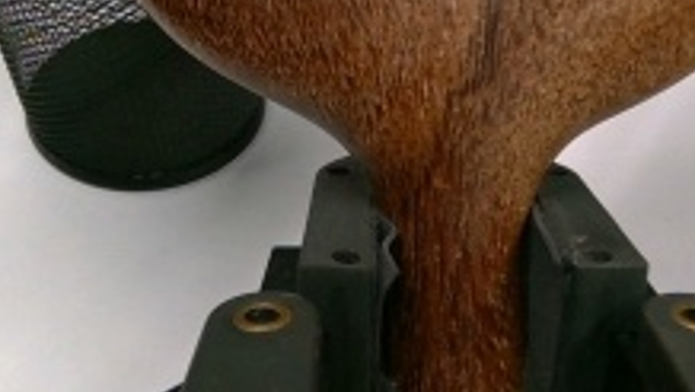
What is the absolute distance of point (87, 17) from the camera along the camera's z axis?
7.25 inches

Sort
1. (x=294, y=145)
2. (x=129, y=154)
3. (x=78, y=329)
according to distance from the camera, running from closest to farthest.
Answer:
(x=78, y=329)
(x=129, y=154)
(x=294, y=145)

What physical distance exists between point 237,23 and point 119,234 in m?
0.153

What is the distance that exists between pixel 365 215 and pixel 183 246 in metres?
0.145

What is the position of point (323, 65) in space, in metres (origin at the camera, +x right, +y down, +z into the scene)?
(-0.003, -0.016, 0.088)

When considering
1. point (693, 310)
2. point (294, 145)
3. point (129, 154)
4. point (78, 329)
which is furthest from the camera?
point (294, 145)

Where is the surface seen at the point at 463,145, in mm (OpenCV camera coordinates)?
(15, -6, 87)

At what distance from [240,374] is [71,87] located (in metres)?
0.165

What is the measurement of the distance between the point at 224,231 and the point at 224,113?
0.039 m

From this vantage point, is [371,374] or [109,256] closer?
[371,374]

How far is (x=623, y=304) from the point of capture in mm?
76

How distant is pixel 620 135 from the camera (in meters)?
0.268

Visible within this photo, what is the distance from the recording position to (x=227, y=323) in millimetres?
73

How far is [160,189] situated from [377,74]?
0.540 feet

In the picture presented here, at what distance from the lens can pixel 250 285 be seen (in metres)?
0.217

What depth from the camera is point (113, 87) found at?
20.5 cm

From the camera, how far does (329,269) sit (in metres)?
0.078

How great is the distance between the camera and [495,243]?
8.7 centimetres

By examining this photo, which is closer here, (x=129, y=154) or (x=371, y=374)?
(x=371, y=374)

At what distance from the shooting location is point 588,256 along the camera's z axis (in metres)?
0.078

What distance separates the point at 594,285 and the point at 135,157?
182 mm

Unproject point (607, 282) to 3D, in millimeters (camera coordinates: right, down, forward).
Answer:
(29, 10, 76)

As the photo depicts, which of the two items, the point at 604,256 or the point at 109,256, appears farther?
the point at 109,256
